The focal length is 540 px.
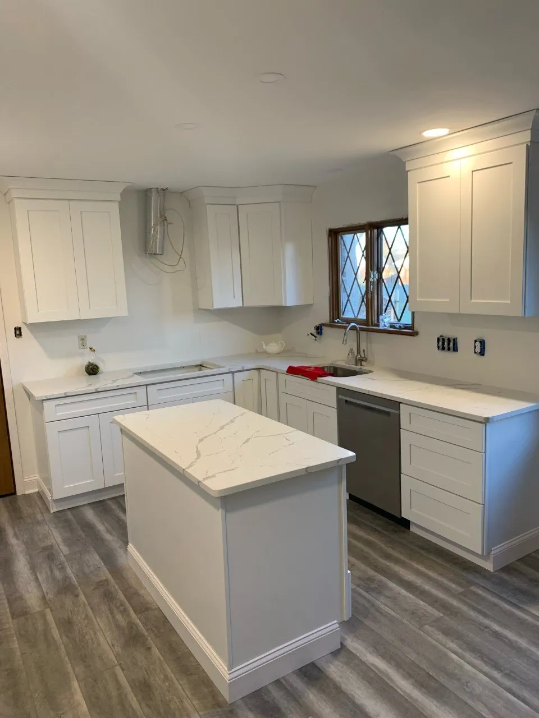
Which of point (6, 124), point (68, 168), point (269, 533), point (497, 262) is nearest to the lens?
point (269, 533)

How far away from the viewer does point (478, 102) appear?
244cm

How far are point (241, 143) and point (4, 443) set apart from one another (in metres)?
2.87

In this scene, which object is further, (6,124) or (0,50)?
(6,124)

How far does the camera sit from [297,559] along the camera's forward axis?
7.11 ft

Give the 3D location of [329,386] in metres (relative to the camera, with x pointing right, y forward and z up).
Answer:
(0.42, 3.79, -0.19)

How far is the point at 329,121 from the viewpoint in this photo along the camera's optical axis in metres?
2.66

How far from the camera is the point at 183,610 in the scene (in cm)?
242

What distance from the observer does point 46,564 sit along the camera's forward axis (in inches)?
123

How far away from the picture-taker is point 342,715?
1962mm

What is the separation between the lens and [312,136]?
293cm

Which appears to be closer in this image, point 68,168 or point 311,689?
point 311,689

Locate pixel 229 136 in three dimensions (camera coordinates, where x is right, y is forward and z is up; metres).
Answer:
(-0.21, 2.87, 1.19)

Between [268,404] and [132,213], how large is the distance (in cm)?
194

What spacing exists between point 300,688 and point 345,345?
2.80 meters

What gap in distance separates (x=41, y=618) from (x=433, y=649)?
6.01 ft

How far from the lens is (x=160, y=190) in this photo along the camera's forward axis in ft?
14.3

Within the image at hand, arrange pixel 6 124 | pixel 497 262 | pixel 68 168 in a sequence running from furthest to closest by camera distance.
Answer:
pixel 68 168
pixel 497 262
pixel 6 124

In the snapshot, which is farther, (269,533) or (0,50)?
(269,533)

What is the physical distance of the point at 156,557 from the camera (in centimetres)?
269

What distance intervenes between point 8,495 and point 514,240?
3973 mm

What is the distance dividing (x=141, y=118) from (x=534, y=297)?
217cm

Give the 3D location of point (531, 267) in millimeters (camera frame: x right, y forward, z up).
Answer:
(1371, 2809, 479)
